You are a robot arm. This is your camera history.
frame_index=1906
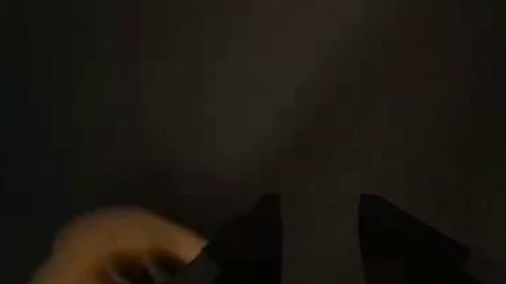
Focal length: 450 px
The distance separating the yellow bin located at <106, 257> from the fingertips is 0.111 metres.
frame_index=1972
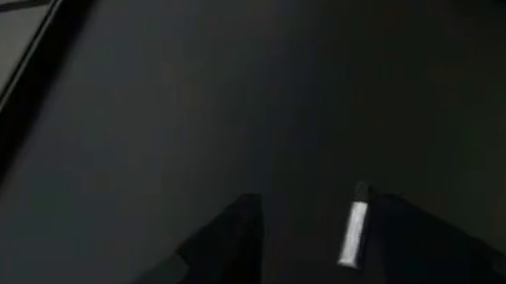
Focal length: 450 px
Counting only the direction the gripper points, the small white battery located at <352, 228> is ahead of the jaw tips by 0.098 metres.
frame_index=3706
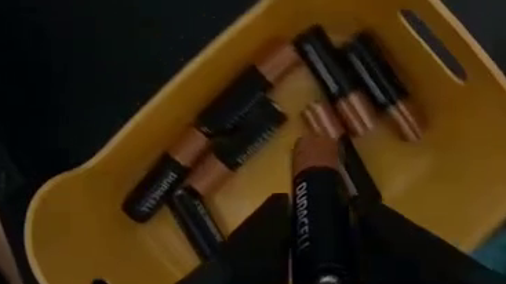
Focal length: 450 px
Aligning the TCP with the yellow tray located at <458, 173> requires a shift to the right.
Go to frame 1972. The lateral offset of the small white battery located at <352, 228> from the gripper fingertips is 0.028 metres to the right.
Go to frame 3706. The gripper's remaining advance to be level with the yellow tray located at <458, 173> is 0.060 metres.
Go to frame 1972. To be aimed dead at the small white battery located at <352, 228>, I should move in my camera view down.
